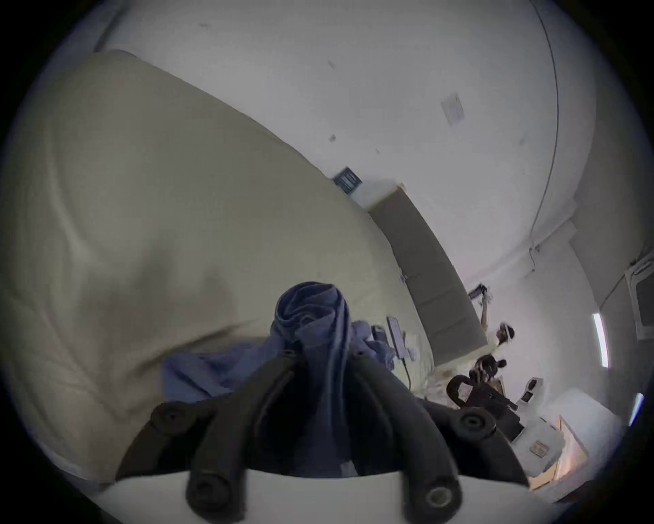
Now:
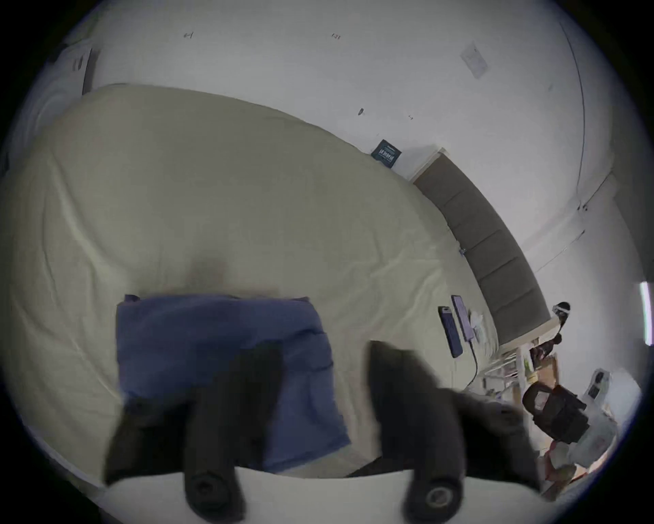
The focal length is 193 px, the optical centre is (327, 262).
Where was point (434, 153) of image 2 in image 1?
[393, 186]
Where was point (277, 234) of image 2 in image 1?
[230, 240]
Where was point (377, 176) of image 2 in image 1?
[333, 200]
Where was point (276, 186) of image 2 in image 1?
[237, 197]
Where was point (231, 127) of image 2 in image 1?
[209, 132]
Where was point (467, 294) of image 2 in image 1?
[403, 317]
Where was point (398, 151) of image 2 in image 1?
[359, 181]
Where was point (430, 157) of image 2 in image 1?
[387, 189]
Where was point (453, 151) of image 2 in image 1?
[410, 187]
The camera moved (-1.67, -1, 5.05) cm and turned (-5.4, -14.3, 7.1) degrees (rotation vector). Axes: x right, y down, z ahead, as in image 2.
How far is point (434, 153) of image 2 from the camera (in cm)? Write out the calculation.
Match in image 1: (393, 186)
Lens distortion: too large to triangulate
Estimated depth ≈ 103.6 cm
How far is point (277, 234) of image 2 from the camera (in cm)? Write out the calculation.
Match in image 1: (230, 240)
Lens distortion: too large to triangulate
Estimated depth ≈ 28.2 cm
